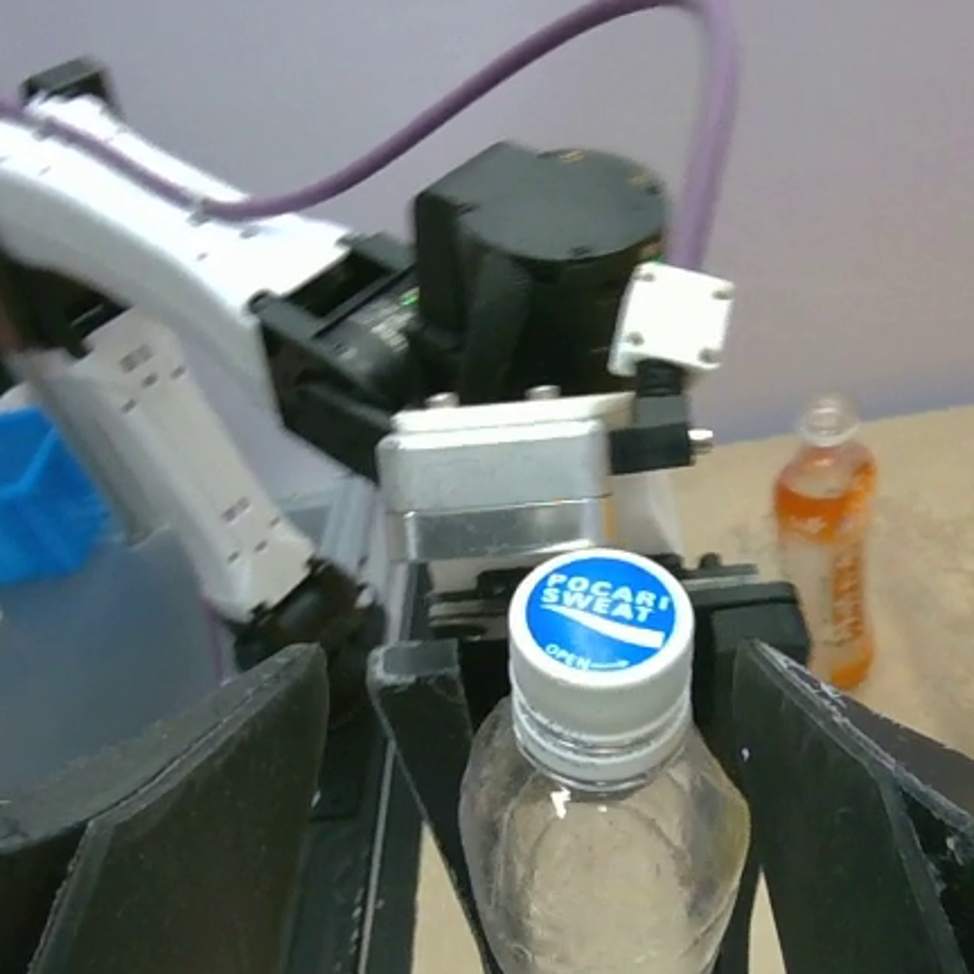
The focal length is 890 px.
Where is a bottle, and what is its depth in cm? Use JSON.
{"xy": [824, 483], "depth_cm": 50.1}
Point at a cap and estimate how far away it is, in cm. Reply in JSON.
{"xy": [603, 618], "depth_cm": 13.7}
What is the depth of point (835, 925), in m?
0.095
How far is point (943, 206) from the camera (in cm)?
71.1
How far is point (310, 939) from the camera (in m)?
0.548
